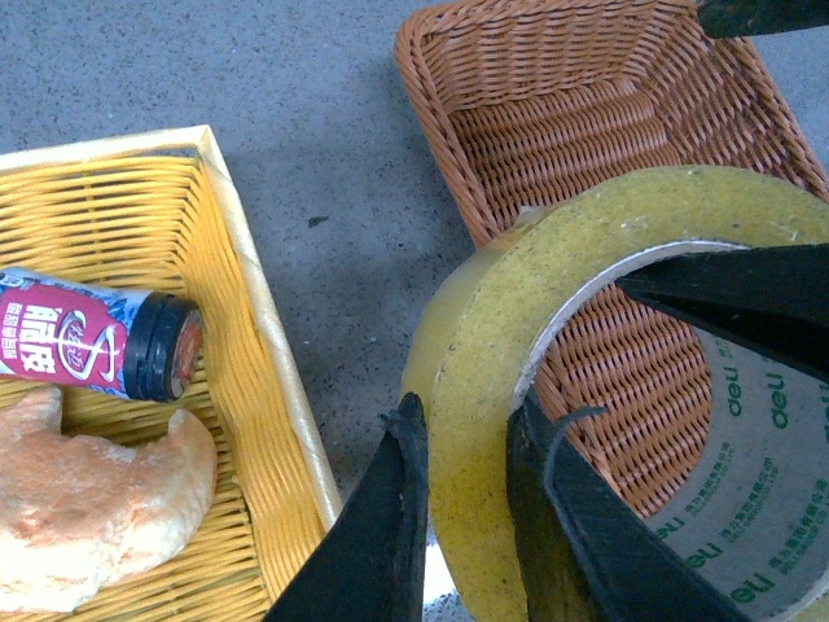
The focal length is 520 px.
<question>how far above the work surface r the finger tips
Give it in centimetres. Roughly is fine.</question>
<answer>18 cm.</answer>
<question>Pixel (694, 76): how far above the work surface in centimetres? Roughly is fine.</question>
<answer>5 cm.</answer>
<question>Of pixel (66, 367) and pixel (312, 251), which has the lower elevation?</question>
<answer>Pixel (312, 251).</answer>
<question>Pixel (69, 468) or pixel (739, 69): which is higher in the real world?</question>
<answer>Pixel (739, 69).</answer>
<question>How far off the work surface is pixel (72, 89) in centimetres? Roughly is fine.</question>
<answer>0 cm.</answer>
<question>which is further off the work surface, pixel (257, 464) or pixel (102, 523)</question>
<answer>Pixel (102, 523).</answer>
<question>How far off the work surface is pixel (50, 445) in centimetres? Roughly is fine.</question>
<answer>4 cm.</answer>
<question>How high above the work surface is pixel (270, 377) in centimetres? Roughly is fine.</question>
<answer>6 cm.</answer>
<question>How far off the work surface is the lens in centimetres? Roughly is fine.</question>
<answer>28 cm.</answer>
